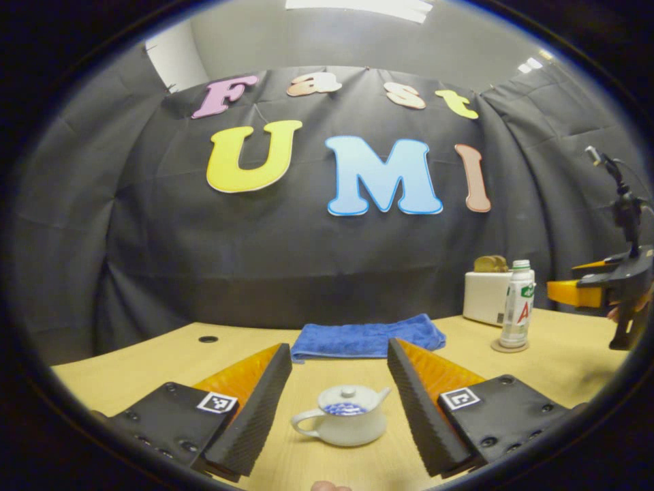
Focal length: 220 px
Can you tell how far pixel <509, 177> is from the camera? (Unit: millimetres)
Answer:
about 654 millimetres
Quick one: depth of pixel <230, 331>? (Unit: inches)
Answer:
about 23.2 inches
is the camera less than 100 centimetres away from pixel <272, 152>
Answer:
yes
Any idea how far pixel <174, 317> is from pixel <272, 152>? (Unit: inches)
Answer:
about 29.7 inches
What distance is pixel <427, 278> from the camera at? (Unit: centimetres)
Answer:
about 63.0 centimetres
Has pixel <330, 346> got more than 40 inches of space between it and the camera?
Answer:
no
